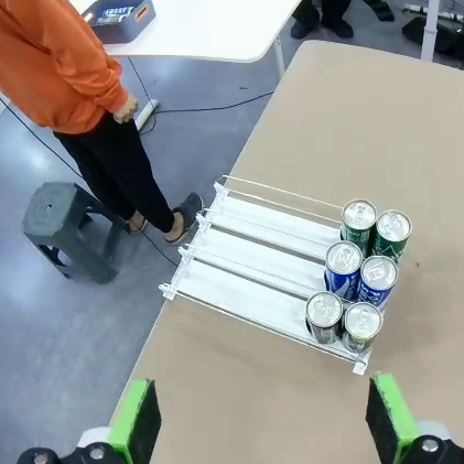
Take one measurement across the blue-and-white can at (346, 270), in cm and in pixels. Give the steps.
Real size ≈ 4.6 cm
Edge pixels: (326, 267), (359, 272)
Size in pixels = √((359 - 326)² + (272 - 267)²) = 33 px
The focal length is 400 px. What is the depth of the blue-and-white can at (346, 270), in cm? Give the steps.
Distance = focal length × real size / size in pixels = 400 × 4.6 / 33 = 55.8 cm
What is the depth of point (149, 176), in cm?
139.8
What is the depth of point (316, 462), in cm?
56.3
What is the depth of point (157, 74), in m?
2.396
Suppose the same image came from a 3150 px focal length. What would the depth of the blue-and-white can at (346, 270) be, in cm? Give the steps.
Distance = focal length × real size / size in pixels = 3150 × 4.6 / 33 = 439.1 cm
